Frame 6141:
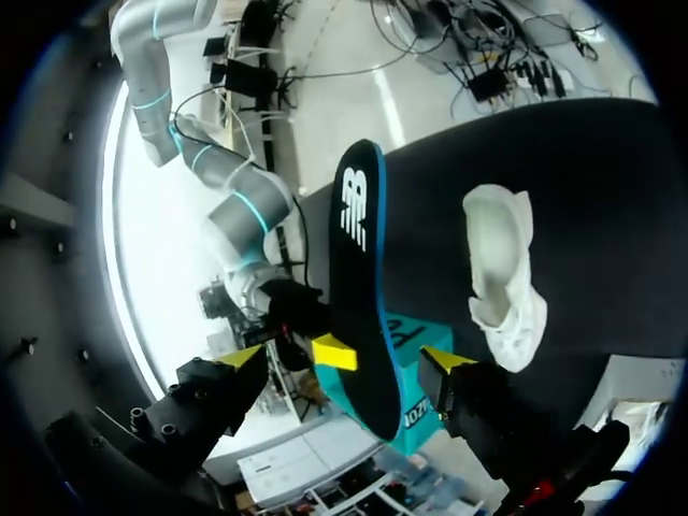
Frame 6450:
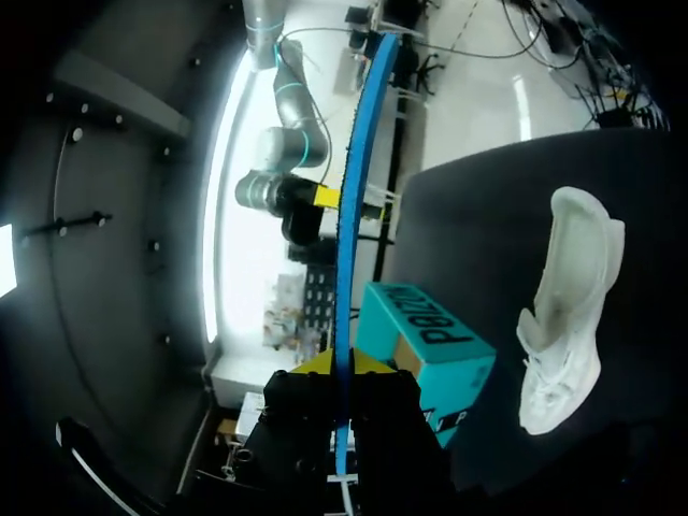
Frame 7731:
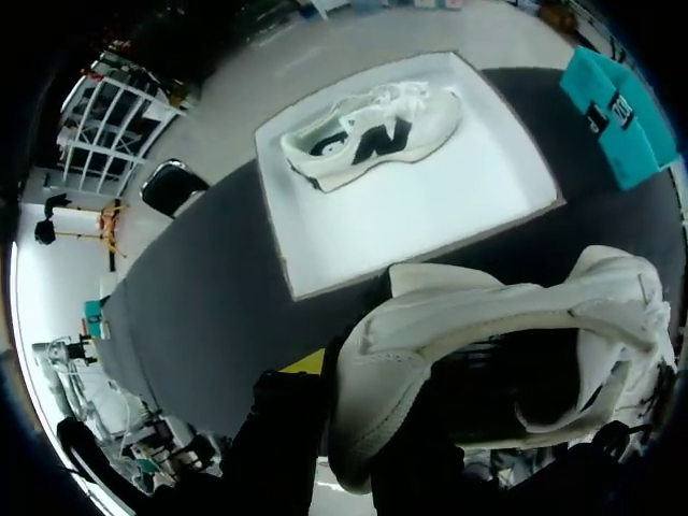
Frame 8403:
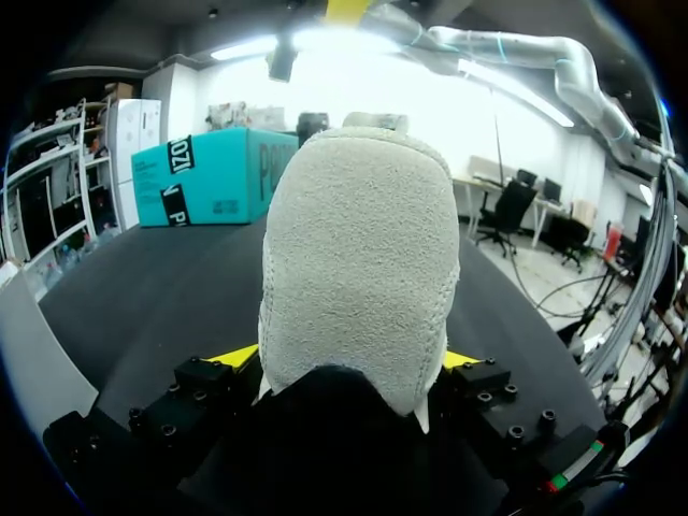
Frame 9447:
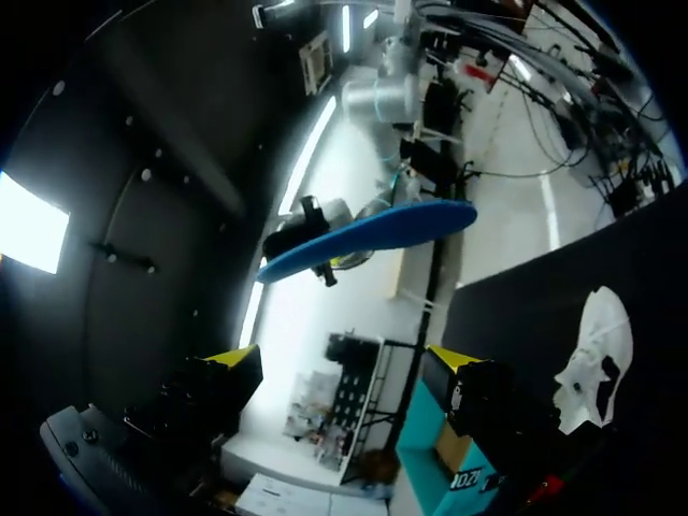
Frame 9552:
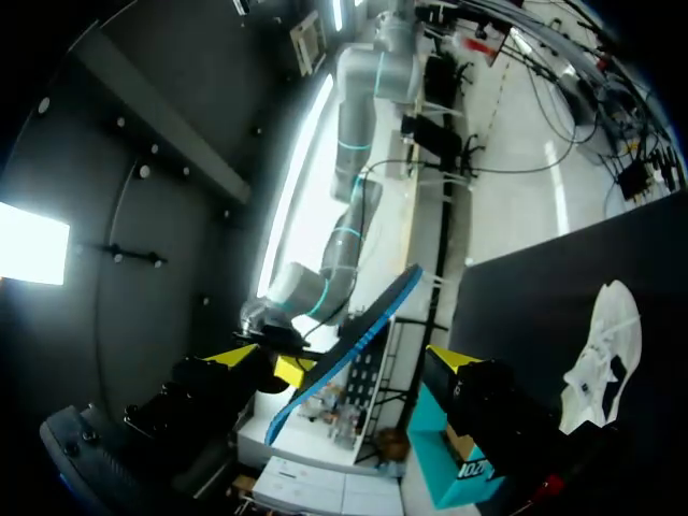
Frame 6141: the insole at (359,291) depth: 0.5 ft
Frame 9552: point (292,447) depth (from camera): 8.2 ft
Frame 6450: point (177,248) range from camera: 8.6 ft
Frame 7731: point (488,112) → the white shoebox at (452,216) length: 0.6 ft
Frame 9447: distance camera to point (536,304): 1.3 ft
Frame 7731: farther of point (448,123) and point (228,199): point (228,199)
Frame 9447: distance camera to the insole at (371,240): 0.7 ft
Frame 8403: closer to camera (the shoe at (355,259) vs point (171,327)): the shoe at (355,259)
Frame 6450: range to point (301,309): 9.7 ft
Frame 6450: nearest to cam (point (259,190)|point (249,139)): point (259,190)
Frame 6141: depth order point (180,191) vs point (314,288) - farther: point (180,191)
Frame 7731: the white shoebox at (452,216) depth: 1.0 ft
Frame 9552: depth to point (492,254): 6.1 ft
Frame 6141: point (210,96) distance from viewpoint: 7.5 ft
